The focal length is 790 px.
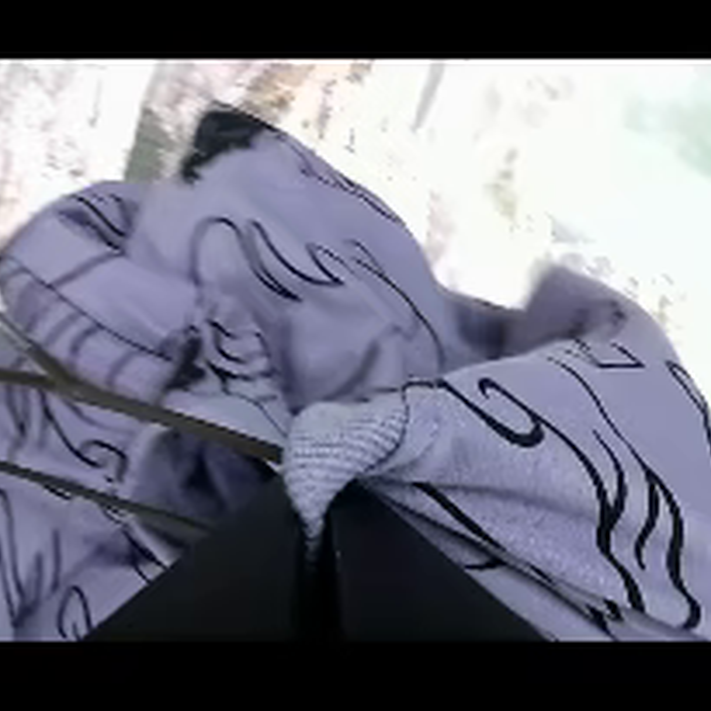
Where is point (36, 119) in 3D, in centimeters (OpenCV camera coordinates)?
(-19.3, -14.3, 47.9)

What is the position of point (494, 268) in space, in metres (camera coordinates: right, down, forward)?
(0.076, -0.047, 0.443)

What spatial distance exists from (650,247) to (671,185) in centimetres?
3.5

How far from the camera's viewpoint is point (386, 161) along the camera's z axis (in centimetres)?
45.6

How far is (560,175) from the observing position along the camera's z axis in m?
0.445

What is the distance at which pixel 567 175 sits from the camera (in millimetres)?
445

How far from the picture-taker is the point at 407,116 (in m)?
0.457

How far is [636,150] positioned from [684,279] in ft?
0.244

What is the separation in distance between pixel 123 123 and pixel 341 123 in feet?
0.430

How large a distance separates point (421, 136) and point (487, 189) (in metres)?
0.048

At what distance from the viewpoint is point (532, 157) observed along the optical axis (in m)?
0.447

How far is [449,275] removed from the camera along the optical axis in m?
0.446

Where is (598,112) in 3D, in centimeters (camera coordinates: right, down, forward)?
(13.1, -13.2, 44.8)

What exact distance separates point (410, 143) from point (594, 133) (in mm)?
99

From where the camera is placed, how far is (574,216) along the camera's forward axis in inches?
17.44

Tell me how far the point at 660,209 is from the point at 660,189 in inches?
0.44

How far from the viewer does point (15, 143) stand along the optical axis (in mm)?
477

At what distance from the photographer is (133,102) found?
18.68 inches
